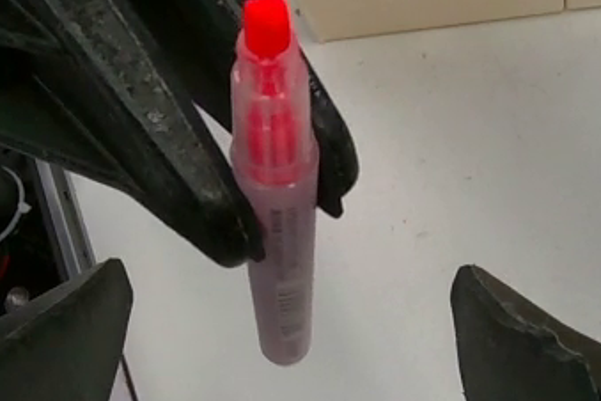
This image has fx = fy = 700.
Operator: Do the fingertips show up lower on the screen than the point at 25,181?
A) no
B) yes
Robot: B)
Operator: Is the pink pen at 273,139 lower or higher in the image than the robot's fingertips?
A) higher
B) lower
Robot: A)
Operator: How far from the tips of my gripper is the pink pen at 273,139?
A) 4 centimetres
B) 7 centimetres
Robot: B)
